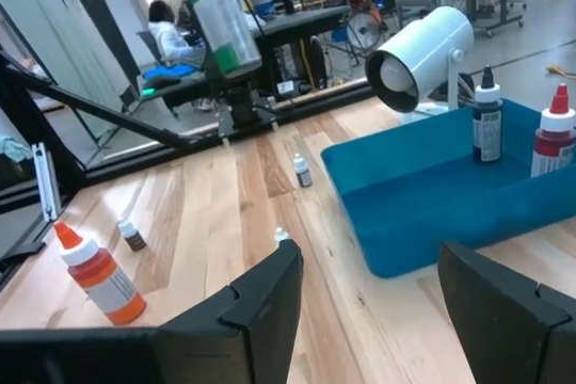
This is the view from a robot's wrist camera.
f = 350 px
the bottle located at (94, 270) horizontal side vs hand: Left
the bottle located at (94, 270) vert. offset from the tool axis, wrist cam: Down 12.0 cm
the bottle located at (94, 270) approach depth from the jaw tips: 17.2 cm
